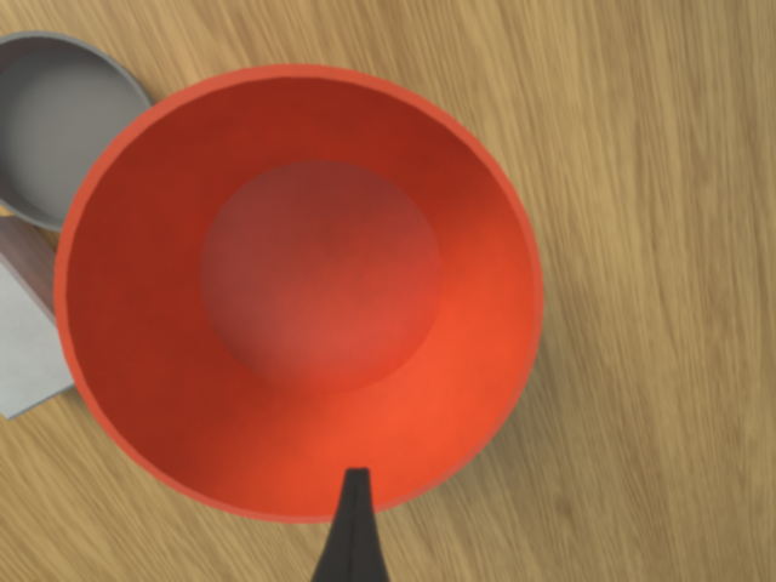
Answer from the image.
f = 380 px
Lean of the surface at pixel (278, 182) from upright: 90°
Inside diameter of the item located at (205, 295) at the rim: 15.1 cm
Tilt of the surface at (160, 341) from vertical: 20°
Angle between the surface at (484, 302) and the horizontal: 72°
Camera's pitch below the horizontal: 74°
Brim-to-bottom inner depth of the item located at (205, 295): 6.0 cm
